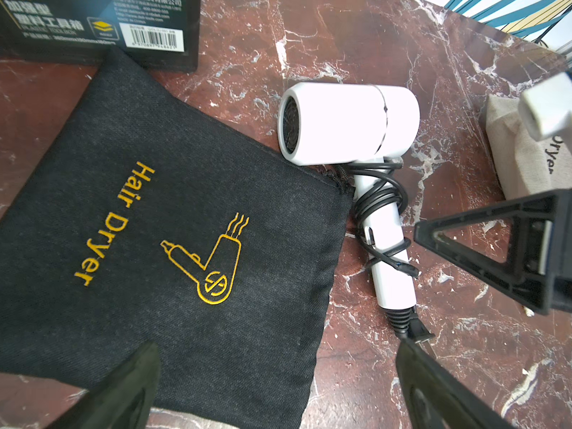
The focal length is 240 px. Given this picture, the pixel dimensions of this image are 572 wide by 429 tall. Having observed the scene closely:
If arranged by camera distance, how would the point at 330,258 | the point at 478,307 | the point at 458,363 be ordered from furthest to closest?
the point at 478,307, the point at 458,363, the point at 330,258

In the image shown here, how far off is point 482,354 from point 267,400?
0.26 m

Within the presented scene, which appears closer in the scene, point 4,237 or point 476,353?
point 4,237

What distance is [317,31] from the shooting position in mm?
295

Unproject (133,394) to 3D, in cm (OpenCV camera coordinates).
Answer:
(-5.0, 5.5, 7.7)

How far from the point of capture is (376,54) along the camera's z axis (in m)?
0.32

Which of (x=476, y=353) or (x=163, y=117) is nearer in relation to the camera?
(x=163, y=117)

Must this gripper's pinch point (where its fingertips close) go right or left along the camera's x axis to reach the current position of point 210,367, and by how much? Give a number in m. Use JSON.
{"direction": "left", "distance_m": 0.053}

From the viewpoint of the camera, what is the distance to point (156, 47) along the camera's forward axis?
0.19 m

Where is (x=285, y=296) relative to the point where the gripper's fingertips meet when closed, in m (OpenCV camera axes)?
(0.002, 0.017, 0.113)

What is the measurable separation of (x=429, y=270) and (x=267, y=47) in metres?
0.30

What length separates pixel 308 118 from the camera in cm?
18.8

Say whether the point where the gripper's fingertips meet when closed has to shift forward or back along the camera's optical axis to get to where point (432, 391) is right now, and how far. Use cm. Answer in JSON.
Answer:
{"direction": "back", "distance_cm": 2.0}

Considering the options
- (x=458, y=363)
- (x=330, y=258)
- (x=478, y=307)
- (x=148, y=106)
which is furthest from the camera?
(x=478, y=307)

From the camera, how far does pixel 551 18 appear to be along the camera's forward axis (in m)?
0.48

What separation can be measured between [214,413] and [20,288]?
147mm

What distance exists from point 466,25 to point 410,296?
18.06 inches

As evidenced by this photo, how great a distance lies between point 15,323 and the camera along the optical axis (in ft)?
0.45

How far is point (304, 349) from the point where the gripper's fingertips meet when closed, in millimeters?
119

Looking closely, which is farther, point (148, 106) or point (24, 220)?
point (148, 106)

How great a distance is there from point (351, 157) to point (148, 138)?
17.2 cm

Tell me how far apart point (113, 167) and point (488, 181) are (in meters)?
0.45

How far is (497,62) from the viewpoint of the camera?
0.43 meters

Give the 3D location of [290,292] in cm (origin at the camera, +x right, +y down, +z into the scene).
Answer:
(0.4, 6.4, 21.1)

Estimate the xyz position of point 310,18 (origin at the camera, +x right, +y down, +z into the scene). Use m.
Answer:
(0.029, -0.226, 0.296)

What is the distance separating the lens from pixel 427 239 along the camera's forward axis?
0.19 m

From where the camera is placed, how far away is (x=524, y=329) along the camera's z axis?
0.31 metres
